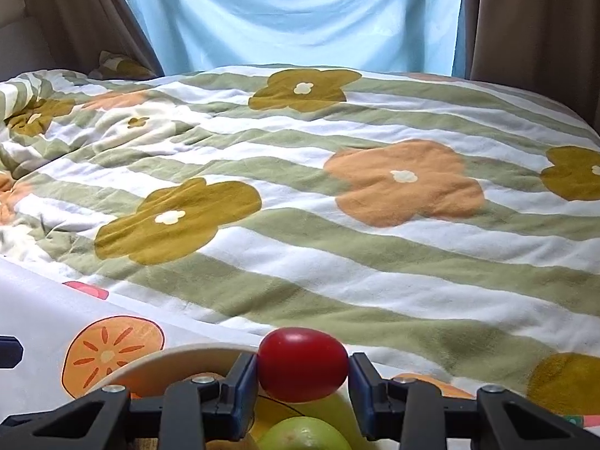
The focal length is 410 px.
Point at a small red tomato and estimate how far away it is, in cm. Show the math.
Pixel: (301, 364)
Endpoints: (302, 327), (302, 402)
Apparent size = 402 - 327 = 75 px
True size ≈ 2.6 cm
Depth = focal length * true size / apparent size = 410 * 2.6 / 75 = 14.2 cm
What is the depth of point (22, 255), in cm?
69.4
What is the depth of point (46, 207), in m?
0.810
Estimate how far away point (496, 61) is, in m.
1.037
